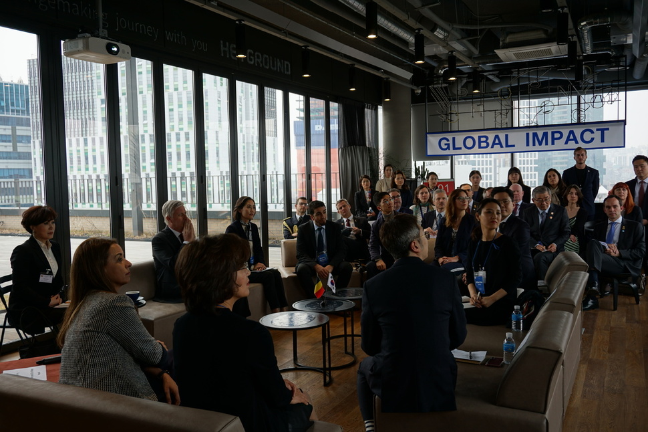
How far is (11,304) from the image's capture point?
4.18m

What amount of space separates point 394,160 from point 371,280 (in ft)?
31.7

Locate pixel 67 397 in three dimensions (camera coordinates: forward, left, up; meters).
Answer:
(1.90, 0.91, -0.64)

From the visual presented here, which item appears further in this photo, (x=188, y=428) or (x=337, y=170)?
(x=337, y=170)

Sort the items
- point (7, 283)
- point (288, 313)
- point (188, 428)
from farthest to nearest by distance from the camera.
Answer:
point (7, 283), point (288, 313), point (188, 428)

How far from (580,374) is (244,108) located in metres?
5.77

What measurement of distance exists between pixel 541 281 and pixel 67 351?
15.3ft

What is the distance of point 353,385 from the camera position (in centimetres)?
401

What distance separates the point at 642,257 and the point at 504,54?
415 centimetres

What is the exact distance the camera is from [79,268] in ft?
7.83

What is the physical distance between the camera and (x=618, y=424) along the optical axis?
3262 millimetres

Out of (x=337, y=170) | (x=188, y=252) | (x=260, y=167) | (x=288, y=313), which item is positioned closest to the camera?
(x=188, y=252)

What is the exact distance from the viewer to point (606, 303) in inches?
251

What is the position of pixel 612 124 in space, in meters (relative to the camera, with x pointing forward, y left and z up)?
(7.81, -4.21, 1.33)

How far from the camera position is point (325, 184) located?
10.3m

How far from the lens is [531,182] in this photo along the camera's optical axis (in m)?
12.5

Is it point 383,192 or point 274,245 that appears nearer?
point 383,192

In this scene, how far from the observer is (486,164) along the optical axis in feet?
41.6

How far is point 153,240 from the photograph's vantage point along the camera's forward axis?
5156 millimetres

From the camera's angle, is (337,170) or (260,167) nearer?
(260,167)

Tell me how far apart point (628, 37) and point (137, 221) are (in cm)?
829

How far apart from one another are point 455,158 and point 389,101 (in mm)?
2254

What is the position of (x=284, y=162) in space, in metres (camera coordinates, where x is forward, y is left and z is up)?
(9.06, 0.67, 0.91)
